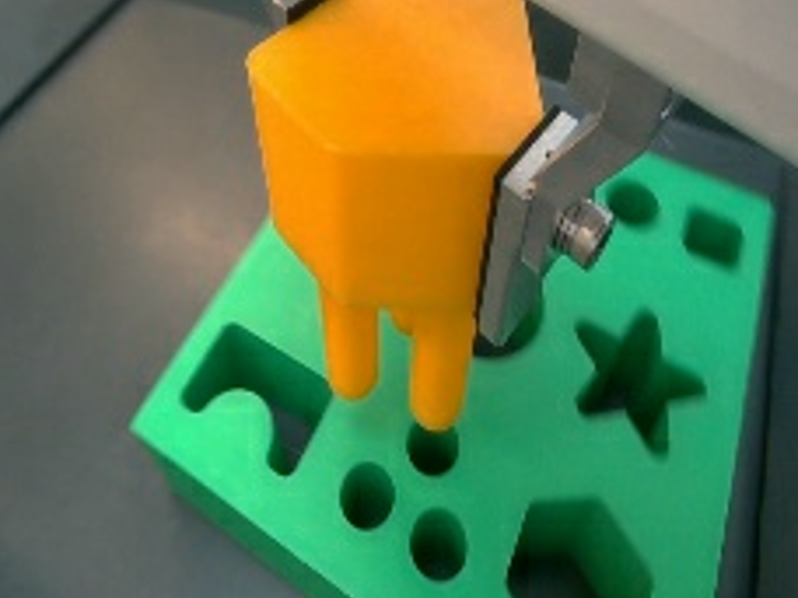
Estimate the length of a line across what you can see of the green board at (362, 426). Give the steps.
Actual span ≈ 24.2 cm
Edge pixels: (153, 393), (731, 485)
Span in pixels = √((731 − 153)² + (485 − 393)²) = 585 px
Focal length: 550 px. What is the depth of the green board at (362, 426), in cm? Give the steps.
Distance from the camera = focal length × actual span / span in pixels = 550 × 24.2 / 585 = 22.8 cm
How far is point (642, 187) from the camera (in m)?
0.287
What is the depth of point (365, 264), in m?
0.139
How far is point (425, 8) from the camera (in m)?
0.143
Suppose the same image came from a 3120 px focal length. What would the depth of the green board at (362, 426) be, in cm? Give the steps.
Distance from the camera = focal length × actual span / span in pixels = 3120 × 24.2 / 585 = 129.1 cm
